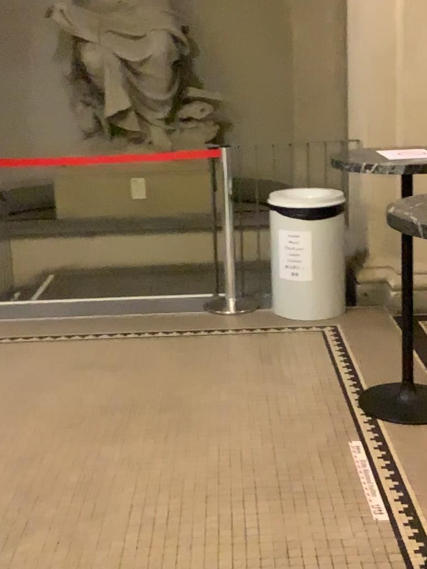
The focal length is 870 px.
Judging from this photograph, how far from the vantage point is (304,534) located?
2.91 metres

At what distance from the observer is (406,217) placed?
7.37ft

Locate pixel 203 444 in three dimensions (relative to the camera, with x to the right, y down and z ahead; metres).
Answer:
(-0.04, 0.64, 3.59)

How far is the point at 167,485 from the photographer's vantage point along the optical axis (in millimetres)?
3275

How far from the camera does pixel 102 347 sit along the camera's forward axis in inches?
189

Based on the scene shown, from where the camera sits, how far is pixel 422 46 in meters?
4.84

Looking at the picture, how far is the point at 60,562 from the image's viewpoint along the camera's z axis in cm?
282

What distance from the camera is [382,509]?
9.90ft

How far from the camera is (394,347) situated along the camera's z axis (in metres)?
4.55

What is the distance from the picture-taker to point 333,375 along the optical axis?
4.23 m

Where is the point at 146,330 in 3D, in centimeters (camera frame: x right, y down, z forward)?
(-38, 26, 502)
